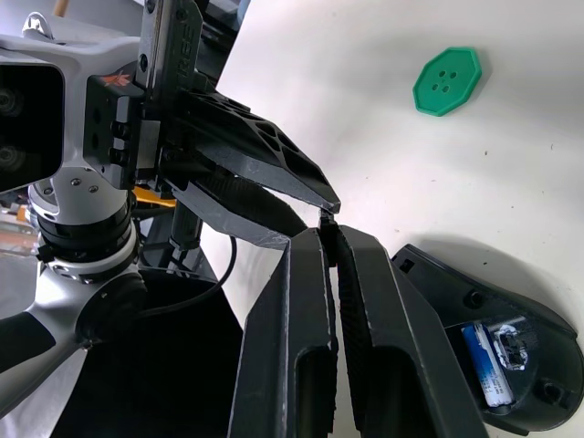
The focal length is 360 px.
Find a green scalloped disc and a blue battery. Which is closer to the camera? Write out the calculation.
Green scalloped disc: at (444, 81), depth ≈ 23.1 cm
Blue battery: at (489, 370), depth ≈ 15.5 cm
Compare the depths: 15.5 < 23.1
Answer: blue battery
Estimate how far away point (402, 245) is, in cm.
23.0
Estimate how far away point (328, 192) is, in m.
0.107
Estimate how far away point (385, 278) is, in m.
0.070
